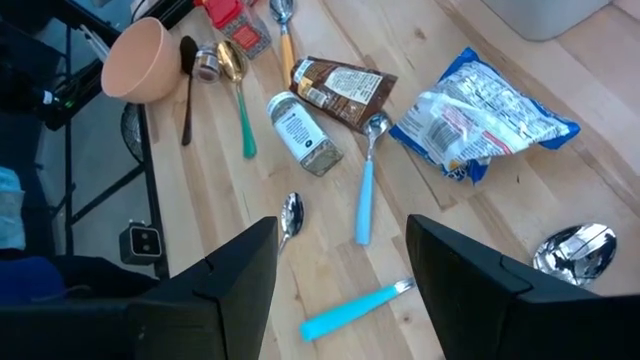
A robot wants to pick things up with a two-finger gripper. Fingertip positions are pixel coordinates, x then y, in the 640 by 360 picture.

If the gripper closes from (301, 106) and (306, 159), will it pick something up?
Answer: No

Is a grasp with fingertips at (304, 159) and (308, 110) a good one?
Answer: No

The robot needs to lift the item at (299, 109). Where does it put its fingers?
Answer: [[287, 152], [325, 116]]

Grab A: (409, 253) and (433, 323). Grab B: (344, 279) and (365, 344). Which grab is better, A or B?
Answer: B

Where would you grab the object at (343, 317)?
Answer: [[348, 290], [364, 329]]

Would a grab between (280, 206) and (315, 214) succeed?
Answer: Yes

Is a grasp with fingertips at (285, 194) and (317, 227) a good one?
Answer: Yes

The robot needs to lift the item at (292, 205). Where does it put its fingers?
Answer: [[280, 216], [312, 217]]

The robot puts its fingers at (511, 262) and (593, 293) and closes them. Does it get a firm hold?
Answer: No

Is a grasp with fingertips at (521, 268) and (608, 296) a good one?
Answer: No

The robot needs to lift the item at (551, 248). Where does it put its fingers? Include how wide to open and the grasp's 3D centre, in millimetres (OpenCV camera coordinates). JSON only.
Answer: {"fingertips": [[551, 220], [603, 295]], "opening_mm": 63, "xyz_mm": [205, 62, 256]}

